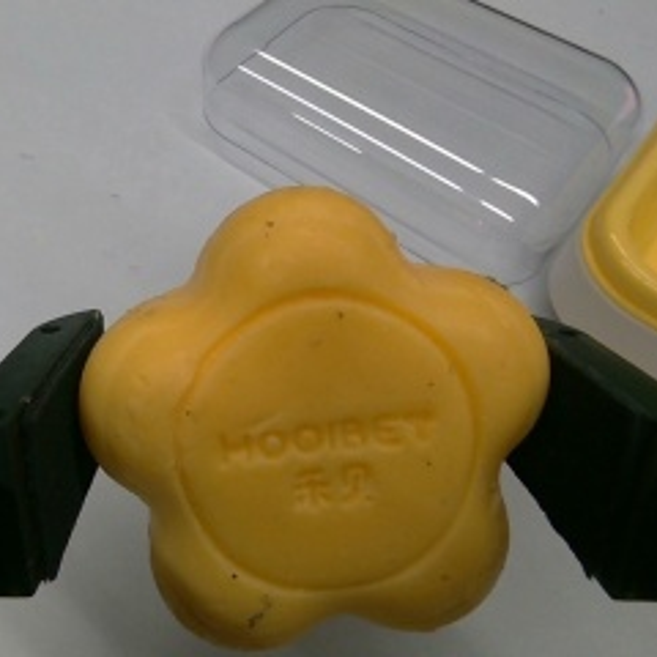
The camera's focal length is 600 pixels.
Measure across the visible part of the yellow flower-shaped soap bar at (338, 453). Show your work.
Real size ~ 5.6 cm
Opposite edges: (117, 322), (505, 553)
Apparent size = sqrt((505 - 117)**2 + (553 - 322)**2) = 452 px
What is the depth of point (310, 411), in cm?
6.8
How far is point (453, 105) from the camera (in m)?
0.22
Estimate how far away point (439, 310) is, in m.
0.07
